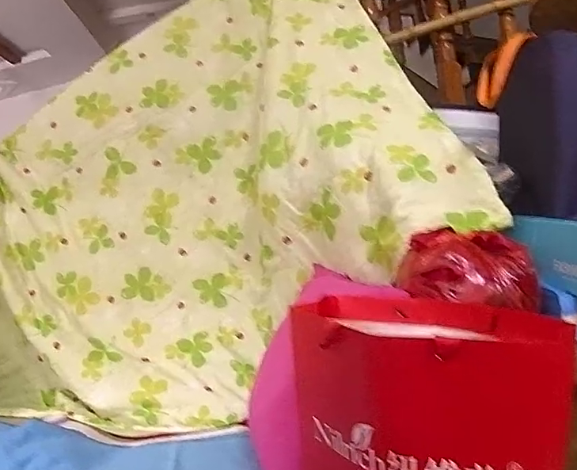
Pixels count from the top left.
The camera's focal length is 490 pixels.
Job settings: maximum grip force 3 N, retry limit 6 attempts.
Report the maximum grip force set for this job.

3 N

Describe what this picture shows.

A pale yellow-green cloth with a clover-like leaf print is draped across a cluttered indoor space, with a red gift bag, a shiny red plastic bag and a pink item in front of it, and wooden railings behind.

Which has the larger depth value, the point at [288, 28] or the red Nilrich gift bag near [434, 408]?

point at [288, 28]

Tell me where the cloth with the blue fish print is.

The large printed cloth has green clover-like leaves rather than blue fish, and it hangs behind the red bag.

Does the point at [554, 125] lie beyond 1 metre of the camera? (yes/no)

No

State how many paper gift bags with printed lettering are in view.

There is one paper gift bag with printed lettering.

